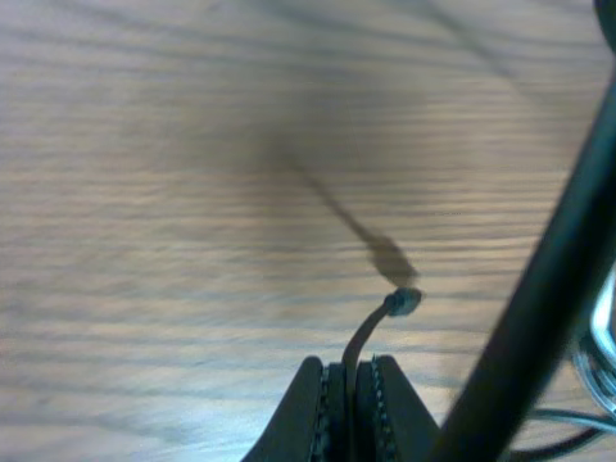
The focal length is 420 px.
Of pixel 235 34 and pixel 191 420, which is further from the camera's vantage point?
pixel 235 34

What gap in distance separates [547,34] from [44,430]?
354mm

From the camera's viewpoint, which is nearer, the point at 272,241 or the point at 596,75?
the point at 272,241

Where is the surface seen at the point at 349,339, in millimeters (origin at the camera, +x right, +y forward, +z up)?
(22, 218, -57)

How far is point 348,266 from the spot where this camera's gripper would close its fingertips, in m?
0.131

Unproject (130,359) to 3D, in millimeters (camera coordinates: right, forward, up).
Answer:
(-87, 213, -63)

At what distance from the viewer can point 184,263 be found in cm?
22.0

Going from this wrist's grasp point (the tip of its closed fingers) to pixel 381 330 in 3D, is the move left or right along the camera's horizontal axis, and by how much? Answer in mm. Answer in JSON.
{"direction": "right", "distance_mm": 31}

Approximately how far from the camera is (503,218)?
232mm

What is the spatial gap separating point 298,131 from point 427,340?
135 mm

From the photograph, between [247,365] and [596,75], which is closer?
[247,365]

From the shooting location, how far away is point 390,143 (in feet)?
0.769

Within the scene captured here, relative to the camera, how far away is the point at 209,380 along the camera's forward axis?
0.699 feet

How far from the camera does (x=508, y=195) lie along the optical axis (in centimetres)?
23.4

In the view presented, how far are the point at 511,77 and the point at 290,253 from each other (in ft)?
0.563

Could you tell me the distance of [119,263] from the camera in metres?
0.219

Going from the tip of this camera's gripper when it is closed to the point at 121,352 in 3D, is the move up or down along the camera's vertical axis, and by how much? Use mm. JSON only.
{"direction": "down", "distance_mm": 26}

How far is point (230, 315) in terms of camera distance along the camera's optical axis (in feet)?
0.714

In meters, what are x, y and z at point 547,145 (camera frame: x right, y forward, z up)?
(0.145, 0.239, 0.052)

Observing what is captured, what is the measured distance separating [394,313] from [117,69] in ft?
0.648

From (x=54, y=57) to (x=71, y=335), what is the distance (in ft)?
0.475

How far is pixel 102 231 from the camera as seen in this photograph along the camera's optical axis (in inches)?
8.67

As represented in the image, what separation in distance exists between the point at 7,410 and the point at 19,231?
84mm

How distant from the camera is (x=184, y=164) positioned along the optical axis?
8.93 inches

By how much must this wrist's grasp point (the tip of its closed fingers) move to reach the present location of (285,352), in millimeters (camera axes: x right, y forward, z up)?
(-19, 122, -29)
